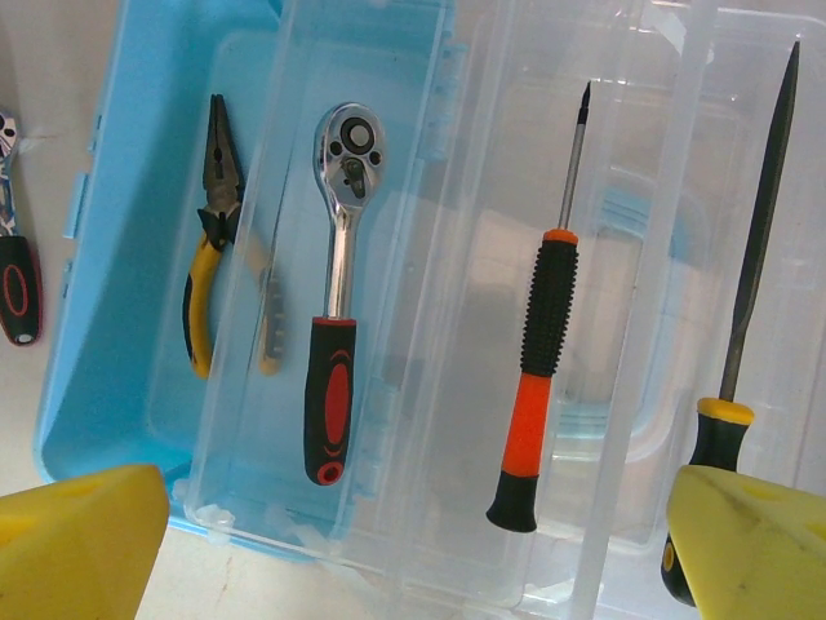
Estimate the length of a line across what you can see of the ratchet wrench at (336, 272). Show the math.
Actual size ≈ 14.8 cm
Edges: (317, 483), (353, 103)
Size in the image = sqrt((353 - 317)^2 + (483 - 103)^2) = 382 px
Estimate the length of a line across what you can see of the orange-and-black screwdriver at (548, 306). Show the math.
Actual size ≈ 1.3 cm
Edges: (528, 303), (569, 310)
Size in the image = sqrt((569 - 528)^2 + (310 - 303)^2) = 42 px
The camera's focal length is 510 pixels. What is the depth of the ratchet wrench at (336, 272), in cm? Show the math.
Depth = focal length * actual size / size in the image = 510 * 14.8 / 382 = 19.8 cm
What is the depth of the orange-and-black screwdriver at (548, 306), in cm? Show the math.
Depth = focal length * actual size / size in the image = 510 * 1.3 / 42 = 15.8 cm
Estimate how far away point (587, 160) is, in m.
0.27
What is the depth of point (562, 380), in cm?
27.1
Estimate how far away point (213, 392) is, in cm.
29.4
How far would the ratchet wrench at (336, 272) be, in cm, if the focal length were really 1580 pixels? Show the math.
Depth = focal length * actual size / size in the image = 1580 * 14.8 / 382 = 61.2 cm
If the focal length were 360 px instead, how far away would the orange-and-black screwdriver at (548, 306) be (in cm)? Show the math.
Depth = focal length * actual size / size in the image = 360 * 1.3 / 42 = 11.1 cm
